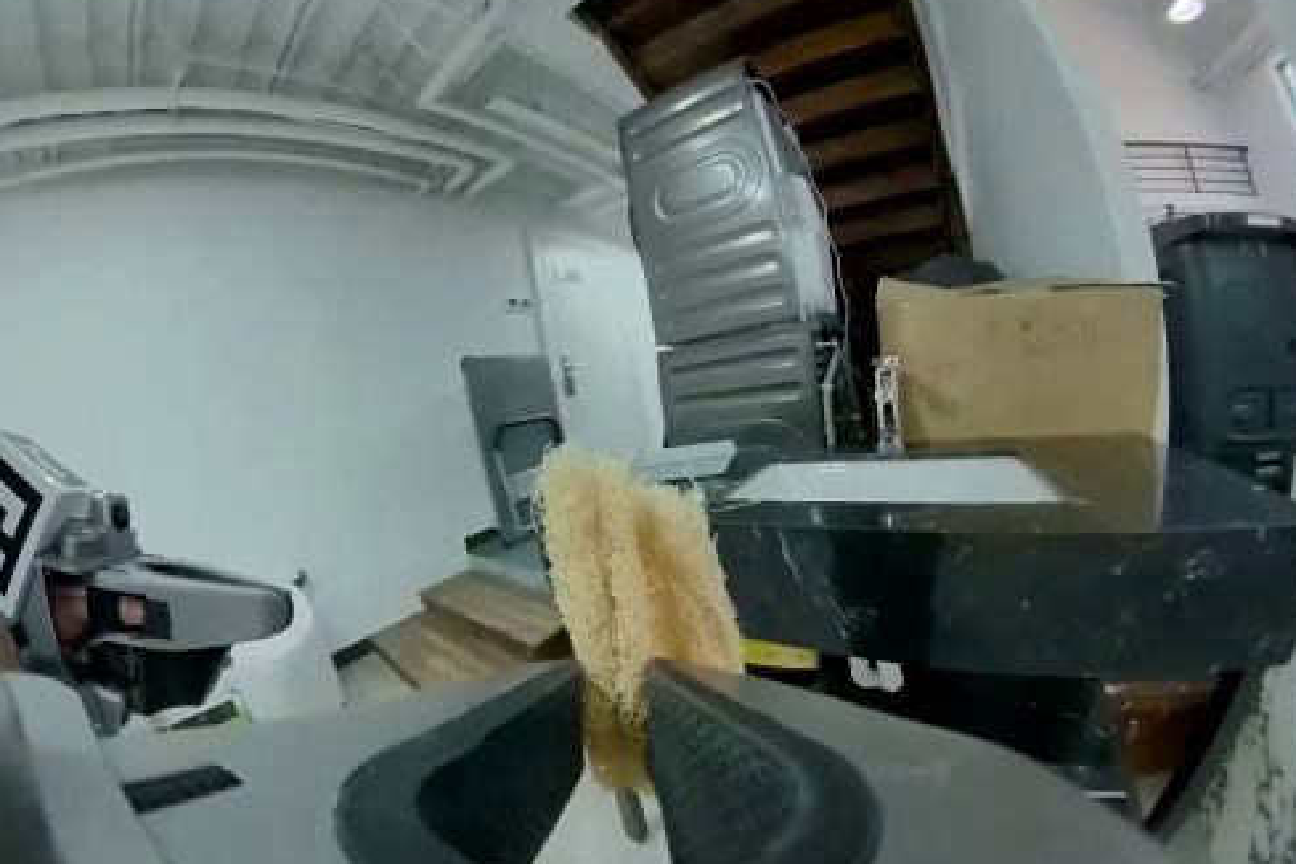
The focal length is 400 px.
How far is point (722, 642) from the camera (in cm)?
10.8
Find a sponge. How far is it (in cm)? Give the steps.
Position in the image: (632, 560)
Edges: (558, 606), (718, 567)
Span in the image = √((718 − 558)² + (606 − 567)²) = 165 px
True span ≈ 4.6 cm
Depth = focal length × true span / span in the image = 400 × 4.6 / 165 = 11.2 cm
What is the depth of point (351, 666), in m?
1.663
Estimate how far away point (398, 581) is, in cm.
195.2
